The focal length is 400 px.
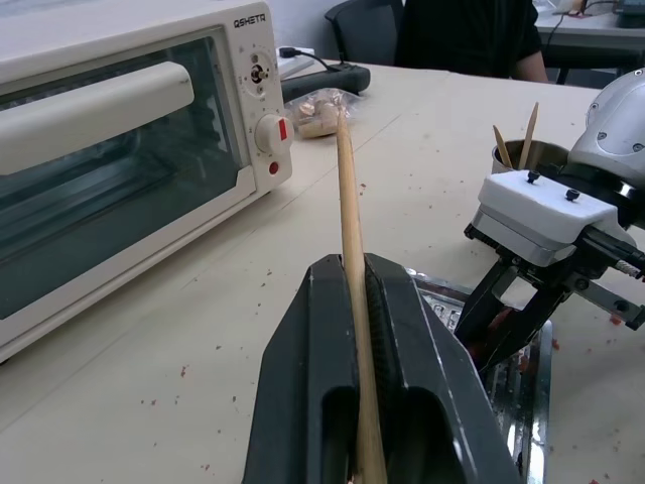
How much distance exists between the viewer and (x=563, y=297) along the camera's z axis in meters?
0.212

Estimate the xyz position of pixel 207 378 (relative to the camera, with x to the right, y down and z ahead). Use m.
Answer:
(-0.078, 0.092, 0.268)

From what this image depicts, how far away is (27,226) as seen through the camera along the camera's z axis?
10.02 inches

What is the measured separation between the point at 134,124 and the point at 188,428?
0.608 feet

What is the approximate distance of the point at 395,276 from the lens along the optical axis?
0.262 feet

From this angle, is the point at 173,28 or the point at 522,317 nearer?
the point at 522,317

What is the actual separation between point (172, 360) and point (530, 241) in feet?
0.795

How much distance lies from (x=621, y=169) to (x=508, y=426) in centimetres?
15.3

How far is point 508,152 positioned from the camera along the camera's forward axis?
0.330m

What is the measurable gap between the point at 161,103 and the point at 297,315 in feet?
0.687

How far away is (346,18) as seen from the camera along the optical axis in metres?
0.899

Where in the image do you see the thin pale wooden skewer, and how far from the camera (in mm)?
(348, 193), 116 mm

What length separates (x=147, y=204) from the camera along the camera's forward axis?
1.017ft

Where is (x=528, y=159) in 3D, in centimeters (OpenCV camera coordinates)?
(17.2, -6.9, 32.6)

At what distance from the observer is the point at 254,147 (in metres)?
0.369

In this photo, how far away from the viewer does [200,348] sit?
289mm

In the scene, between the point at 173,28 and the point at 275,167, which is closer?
the point at 173,28

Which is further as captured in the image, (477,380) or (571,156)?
(571,156)
